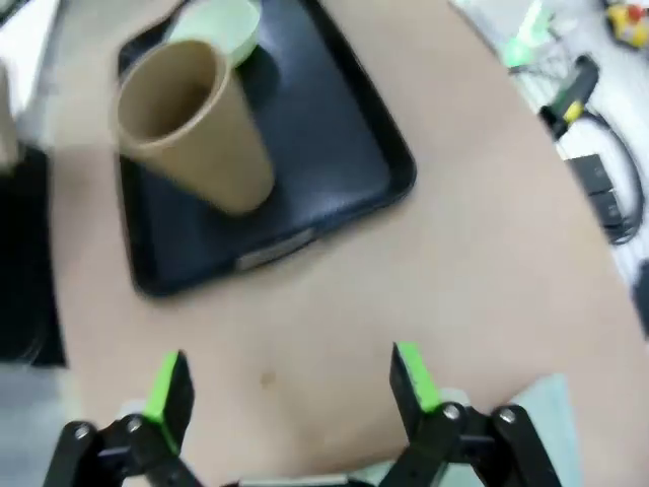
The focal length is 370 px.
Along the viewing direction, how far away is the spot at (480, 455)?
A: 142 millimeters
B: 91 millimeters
B
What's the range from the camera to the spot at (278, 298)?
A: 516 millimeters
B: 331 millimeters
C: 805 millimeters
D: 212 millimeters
B
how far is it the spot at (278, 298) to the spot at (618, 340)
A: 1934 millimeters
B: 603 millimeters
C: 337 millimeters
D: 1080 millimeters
C
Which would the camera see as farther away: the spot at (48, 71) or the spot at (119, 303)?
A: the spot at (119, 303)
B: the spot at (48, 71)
B
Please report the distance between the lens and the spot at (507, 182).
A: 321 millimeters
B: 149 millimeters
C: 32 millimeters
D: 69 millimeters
A
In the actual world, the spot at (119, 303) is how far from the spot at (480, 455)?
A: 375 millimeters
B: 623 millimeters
A
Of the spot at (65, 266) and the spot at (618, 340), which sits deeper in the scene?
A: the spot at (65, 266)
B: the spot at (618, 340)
A
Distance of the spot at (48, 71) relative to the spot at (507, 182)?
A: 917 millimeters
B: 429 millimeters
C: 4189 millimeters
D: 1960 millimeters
A
